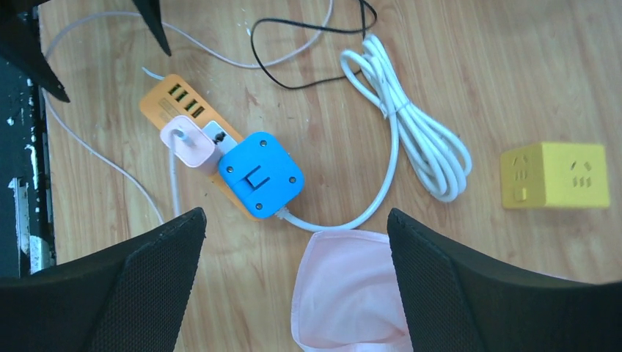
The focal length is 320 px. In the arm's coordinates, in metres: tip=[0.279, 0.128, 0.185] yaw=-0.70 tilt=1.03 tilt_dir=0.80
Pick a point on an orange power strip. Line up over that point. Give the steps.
Orange power strip: at (172, 100)
Where the gripper would land: (282, 220)
Gap right in the picture ≈ -0.104 m
Gap up in the picture ≈ 0.108 m
Picture right, in the arm's axes = (cos(yaw), sin(yaw)) = (cos(-0.70), sin(-0.70)) = (0.765, -0.644)
Picture up, in the arm's axes = (-sin(yaw), cos(yaw)) = (0.644, 0.765)
Move = gap right × picture right + gap up × picture up = -0.104 × (0.765, -0.644) + 0.108 × (0.644, 0.765) = (-0.010, 0.150) m
Target = tip + move = (0.279, 0.128) + (-0.010, 0.150) = (0.269, 0.278) m
Length of the move = √((-0.010)² + 0.150²) = 0.150 m
Already lined up (within 0.02 m)? 0.150 ≥ 0.02, so no
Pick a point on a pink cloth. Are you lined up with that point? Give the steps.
Pink cloth: at (348, 318)
Where the gripper would land: (282, 220)
Gap right in the picture ≈ 0.065 m
Gap up in the picture ≈ -0.092 m
Picture right, in the arm's axes = (cos(yaw), sin(yaw)) = (cos(-0.70), sin(-0.70)) = (0.765, -0.644)
Picture up, in the arm's axes = (-sin(yaw), cos(yaw)) = (0.644, 0.765)
Move = gap right × picture right + gap up × picture up = 0.065 × (0.765, -0.644) + (-0.092) × (0.644, 0.765) = (-0.010, -0.112) m
Target = tip + move = (0.279, 0.128) + (-0.010, -0.112) = (0.269, 0.016) m
Length of the move = √((-0.010)² + (-0.112)²) = 0.112 m
Lined up (within 0.02 m)? 0.112 ≥ 0.02, so no
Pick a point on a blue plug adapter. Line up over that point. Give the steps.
Blue plug adapter: at (262, 175)
Where the gripper would land: (282, 220)
Gap right in the picture ≈ -0.020 m
Gap up in the picture ≈ 0.037 m
Picture right, in the arm's axes = (cos(yaw), sin(yaw)) = (cos(-0.70), sin(-0.70)) = (0.765, -0.644)
Picture up, in the arm's axes = (-sin(yaw), cos(yaw)) = (0.644, 0.765)
Move = gap right × picture right + gap up × picture up = -0.020 × (0.765, -0.644) + 0.037 × (0.644, 0.765) = (0.009, 0.041) m
Target = tip + move = (0.279, 0.128) + (0.009, 0.041) = (0.288, 0.169) m
Length of the move = √(0.009² + 0.041²) = 0.042 m
Already lined up (within 0.02 m)? 0.042 ≥ 0.02, so no
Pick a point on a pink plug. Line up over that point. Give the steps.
Pink plug: at (197, 152)
Where the gripper would land: (282, 220)
Gap right in the picture ≈ -0.069 m
Gap up in the picture ≈ 0.051 m
Picture right, in the arm's axes = (cos(yaw), sin(yaw)) = (cos(-0.70), sin(-0.70)) = (0.765, -0.644)
Picture up, in the arm's axes = (-sin(yaw), cos(yaw)) = (0.644, 0.765)
Move = gap right × picture right + gap up × picture up = -0.069 × (0.765, -0.644) + 0.051 × (0.644, 0.765) = (-0.020, 0.083) m
Target = tip + move = (0.279, 0.128) + (-0.020, 0.083) = (0.259, 0.211) m
Length of the move = √((-0.020)² + 0.083²) = 0.085 m
Already lined up (within 0.02 m)? 0.085 ≥ 0.02, so no
